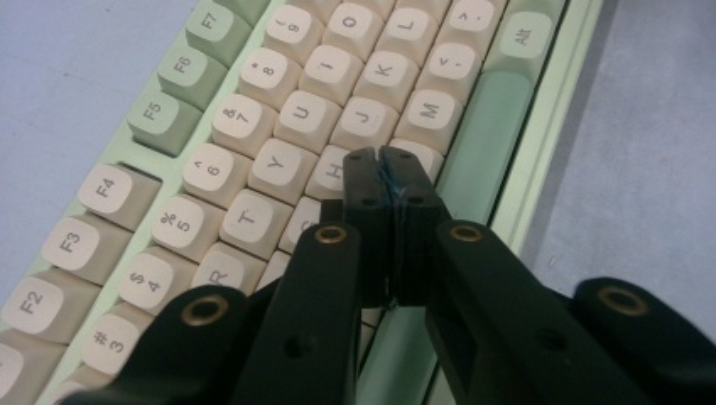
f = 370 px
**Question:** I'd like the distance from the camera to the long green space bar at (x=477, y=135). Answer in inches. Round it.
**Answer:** 4 inches

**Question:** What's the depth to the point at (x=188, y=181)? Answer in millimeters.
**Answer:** 112 millimeters

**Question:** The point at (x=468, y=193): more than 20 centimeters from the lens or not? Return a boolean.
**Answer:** false

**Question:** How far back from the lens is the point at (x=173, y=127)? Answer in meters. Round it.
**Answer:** 0.12 meters

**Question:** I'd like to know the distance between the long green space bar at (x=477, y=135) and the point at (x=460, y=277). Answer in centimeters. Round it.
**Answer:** 6 centimeters

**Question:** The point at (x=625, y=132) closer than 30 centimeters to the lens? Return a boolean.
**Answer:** true

